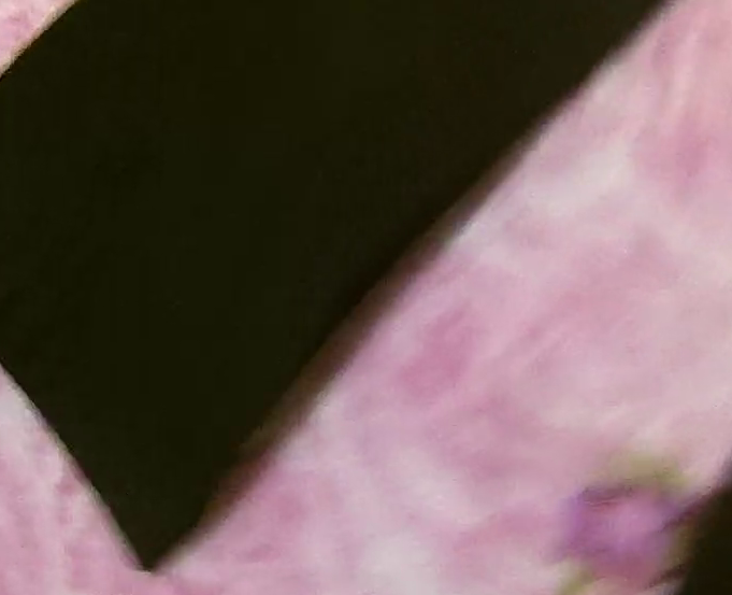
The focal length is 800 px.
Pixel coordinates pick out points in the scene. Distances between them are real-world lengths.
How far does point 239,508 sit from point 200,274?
0.241ft

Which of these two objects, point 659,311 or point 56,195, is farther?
point 56,195

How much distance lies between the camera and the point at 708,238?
0.224m

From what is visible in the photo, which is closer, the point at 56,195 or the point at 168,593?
the point at 168,593

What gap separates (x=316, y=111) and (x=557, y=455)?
0.132m

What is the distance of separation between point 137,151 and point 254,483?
0.123m

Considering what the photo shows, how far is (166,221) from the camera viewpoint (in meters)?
0.254

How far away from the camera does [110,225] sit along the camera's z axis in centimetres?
25.8

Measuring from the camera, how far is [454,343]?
226 mm

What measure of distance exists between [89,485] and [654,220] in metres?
0.189

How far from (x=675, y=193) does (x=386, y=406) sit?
10.9 cm

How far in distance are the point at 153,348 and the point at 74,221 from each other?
5.8 centimetres

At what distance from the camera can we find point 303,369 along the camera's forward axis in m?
0.231

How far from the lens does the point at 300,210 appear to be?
0.247 meters

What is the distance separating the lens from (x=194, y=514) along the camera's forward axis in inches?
8.71

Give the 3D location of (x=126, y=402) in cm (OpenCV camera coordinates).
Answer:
(-7.3, 3.1, 23.6)

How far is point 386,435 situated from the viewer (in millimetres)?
220

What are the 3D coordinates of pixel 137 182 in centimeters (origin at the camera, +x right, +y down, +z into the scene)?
(-7.6, -4.0, 26.2)

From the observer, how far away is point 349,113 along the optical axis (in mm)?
256

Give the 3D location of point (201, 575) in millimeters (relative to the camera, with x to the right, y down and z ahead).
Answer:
(-46, 79, 215)

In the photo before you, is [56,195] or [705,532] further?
[56,195]
